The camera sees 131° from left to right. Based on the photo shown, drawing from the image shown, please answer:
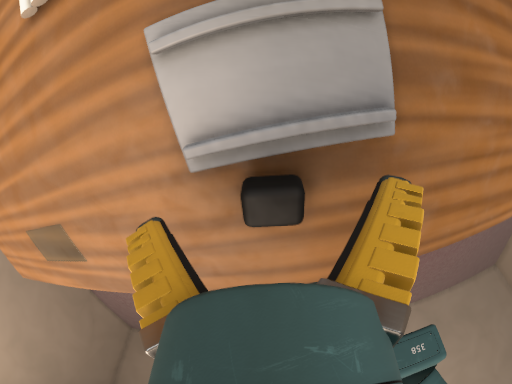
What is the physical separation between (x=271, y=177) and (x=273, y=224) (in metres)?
0.030

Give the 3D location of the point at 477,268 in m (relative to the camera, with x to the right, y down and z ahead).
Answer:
(2.383, 0.823, 1.466)

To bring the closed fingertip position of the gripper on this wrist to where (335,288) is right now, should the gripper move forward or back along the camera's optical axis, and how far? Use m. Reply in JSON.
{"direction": "back", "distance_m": 0.073}

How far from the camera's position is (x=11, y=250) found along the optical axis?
245mm

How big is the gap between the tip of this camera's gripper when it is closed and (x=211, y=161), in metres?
0.055

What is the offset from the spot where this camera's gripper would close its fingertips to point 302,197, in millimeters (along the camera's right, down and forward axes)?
(20, -12, 15)

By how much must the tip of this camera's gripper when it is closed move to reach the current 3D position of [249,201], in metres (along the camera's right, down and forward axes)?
(-0.012, -0.010, 0.016)

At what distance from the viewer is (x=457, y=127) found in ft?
0.398

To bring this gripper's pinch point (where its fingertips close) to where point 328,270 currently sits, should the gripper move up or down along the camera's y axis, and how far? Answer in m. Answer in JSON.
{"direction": "down", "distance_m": 0.061}

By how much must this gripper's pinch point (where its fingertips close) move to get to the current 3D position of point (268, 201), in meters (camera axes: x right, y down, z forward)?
(0.000, -0.010, 0.015)

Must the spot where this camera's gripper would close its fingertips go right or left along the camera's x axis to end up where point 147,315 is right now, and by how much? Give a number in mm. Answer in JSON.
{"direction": "left", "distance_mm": 46}

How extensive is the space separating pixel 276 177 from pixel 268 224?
3.0cm

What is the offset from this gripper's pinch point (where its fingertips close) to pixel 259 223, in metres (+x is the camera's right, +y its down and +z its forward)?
(-0.006, 0.005, 0.024)

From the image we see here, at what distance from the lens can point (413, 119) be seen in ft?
0.405

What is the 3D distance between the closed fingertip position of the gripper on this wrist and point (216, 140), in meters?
0.054

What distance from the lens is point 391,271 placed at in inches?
2.14

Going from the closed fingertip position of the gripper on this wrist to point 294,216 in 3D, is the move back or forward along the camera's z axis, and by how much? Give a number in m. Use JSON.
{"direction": "forward", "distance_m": 0.021}

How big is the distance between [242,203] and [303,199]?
0.037 m

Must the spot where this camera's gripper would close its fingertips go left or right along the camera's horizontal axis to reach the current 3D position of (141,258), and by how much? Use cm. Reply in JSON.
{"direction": "left", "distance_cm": 5.7}

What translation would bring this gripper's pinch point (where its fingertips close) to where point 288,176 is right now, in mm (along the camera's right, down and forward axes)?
(13, -25, 25)
